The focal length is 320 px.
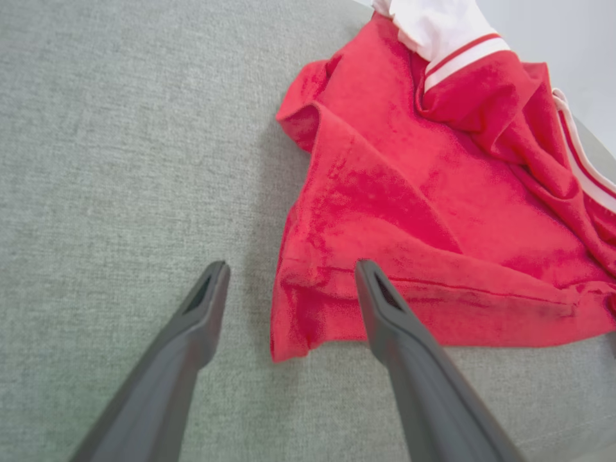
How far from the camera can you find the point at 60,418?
8.1 centimetres

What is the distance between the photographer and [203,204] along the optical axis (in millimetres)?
120

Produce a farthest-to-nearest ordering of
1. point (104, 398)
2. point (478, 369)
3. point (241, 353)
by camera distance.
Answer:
point (478, 369), point (241, 353), point (104, 398)

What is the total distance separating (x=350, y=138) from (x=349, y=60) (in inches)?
2.73

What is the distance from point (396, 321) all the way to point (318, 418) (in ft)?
0.206

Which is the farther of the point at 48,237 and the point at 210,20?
the point at 210,20

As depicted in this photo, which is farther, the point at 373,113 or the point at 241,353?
the point at 373,113

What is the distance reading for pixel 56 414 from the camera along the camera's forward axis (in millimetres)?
80

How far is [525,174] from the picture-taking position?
0.762ft

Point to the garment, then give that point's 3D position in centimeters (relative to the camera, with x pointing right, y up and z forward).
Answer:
(387, 192), at (3.8, 1.8, 15.3)

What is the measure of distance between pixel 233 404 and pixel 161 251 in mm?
56

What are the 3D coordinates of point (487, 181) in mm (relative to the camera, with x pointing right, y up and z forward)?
(119, 33, 217)

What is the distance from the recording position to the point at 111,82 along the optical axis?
4.97 inches

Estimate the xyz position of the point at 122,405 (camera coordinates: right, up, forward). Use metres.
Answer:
(-0.034, -0.032, 0.055)

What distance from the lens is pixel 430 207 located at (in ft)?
0.535

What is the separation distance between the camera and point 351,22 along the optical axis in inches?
9.92

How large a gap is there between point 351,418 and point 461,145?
0.180 metres

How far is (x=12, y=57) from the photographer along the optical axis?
0.112 metres
